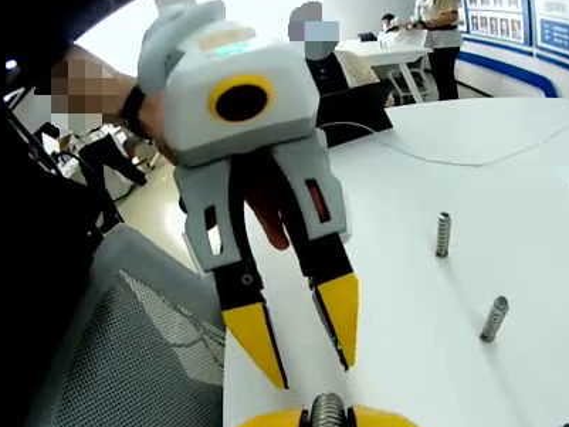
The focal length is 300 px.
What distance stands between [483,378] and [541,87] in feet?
9.721

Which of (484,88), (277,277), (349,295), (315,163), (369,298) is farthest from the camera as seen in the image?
(484,88)

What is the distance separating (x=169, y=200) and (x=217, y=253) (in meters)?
2.689

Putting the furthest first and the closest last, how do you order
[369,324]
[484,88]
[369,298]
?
1. [484,88]
2. [369,298]
3. [369,324]

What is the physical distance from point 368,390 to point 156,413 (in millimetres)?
213

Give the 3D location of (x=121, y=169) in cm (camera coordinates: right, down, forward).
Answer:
(-177.7, -54.3, 289.7)

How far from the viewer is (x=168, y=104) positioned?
4.69 inches

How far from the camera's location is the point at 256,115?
0.427 feet

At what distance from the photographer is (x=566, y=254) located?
0.791 feet

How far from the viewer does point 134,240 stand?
11.97 inches

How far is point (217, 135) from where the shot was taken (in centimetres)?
13.7

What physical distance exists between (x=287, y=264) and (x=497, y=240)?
270mm

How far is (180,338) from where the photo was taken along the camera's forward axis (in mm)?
308

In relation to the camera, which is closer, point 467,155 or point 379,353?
point 379,353

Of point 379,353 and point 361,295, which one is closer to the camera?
point 379,353

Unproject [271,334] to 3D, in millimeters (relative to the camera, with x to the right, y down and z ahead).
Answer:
(-7, 59, 139)

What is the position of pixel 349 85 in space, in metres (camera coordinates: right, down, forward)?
(0.244, -0.531, 1.126)

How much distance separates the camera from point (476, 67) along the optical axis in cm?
272.4

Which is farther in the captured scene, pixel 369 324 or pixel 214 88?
pixel 369 324

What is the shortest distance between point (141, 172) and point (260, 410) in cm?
346.8

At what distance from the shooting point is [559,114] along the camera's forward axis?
561 mm

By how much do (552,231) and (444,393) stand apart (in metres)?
0.272

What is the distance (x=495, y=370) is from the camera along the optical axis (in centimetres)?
18.3
